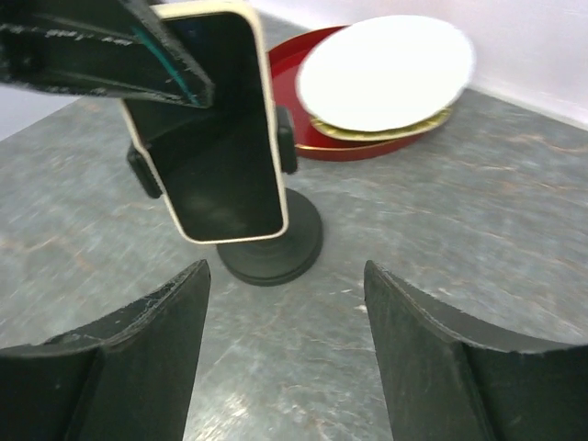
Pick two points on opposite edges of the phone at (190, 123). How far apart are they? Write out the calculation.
Real size ≈ 7.7 cm
Edge pixels: (129, 131), (274, 114)
Size in pixels = √((274 - 129)² + (131 - 114)²) = 146 px
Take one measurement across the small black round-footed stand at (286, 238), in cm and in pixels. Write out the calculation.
Real size ≈ 10.8 cm
Edge pixels: (237, 278), (318, 213)
Size in pixels = √((318 - 237)² + (278 - 213)²) = 104 px
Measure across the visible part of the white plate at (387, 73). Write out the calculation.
Real size ≈ 20.8 cm
Edge pixels: (296, 86), (474, 60)
Size in pixels = √((474 - 296)² + (86 - 60)²) = 180 px
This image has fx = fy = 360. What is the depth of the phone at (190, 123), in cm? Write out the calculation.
Distance from the camera = focal length × real size / size in pixels = 360 × 7.7 / 146 = 19.0 cm
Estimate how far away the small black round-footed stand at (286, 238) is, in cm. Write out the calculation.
Distance from the camera = focal length × real size / size in pixels = 360 × 10.8 / 104 = 37.4 cm
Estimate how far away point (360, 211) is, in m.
0.393
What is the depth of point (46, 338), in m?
0.350
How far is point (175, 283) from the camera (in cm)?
11.8
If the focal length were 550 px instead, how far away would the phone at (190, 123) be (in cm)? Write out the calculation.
Distance from the camera = focal length × real size / size in pixels = 550 × 7.7 / 146 = 29.0 cm
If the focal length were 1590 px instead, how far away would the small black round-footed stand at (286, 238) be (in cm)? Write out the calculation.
Distance from the camera = focal length × real size / size in pixels = 1590 × 10.8 / 104 = 165.1 cm
